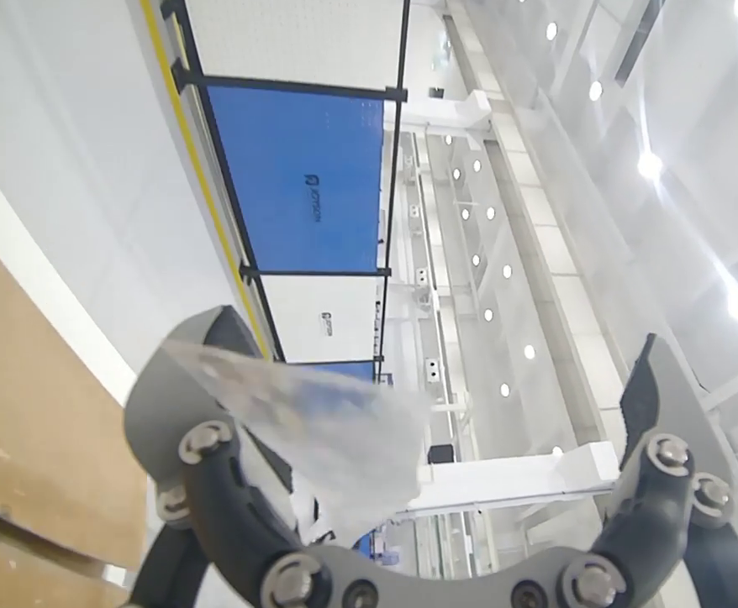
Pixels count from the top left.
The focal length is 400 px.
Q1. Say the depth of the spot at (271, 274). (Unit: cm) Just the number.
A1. 334.5

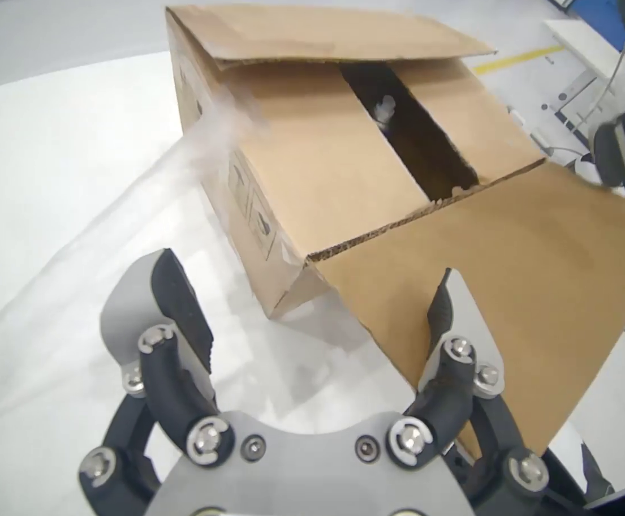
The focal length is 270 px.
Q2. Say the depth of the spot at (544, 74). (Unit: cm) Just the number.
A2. 254.8

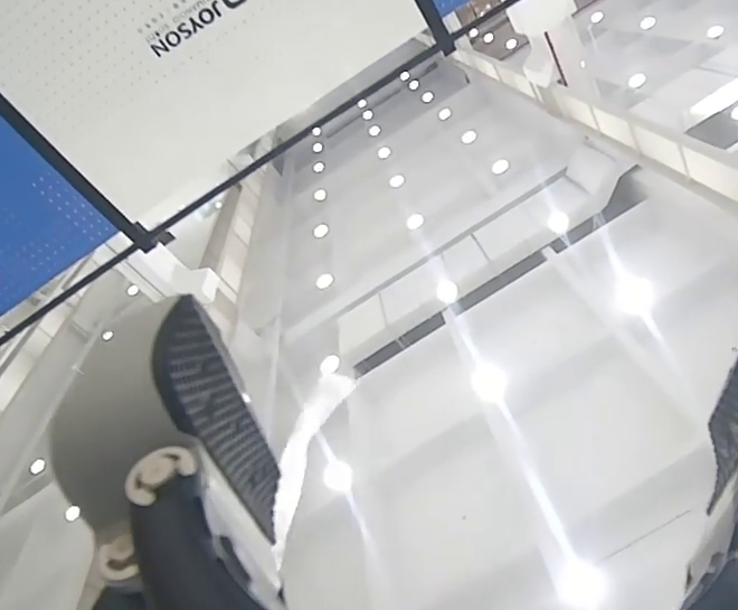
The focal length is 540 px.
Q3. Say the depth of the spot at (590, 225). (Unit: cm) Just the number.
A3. 921.2

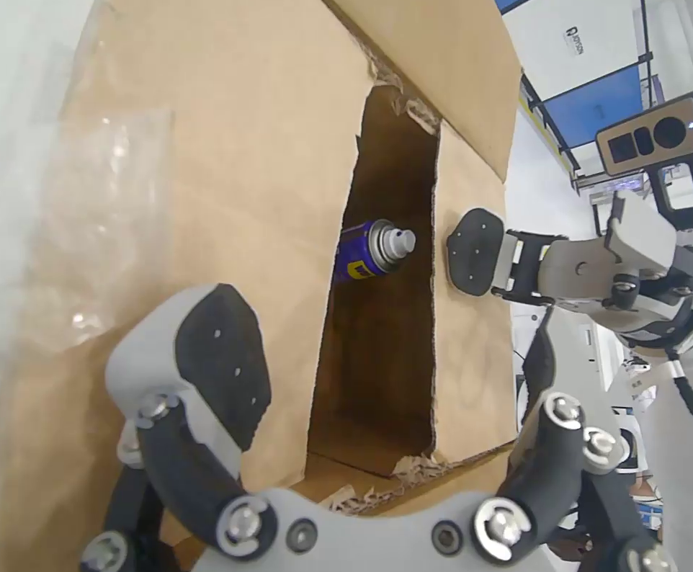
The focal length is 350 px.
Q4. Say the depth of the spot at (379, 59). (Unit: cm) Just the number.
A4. 19.6

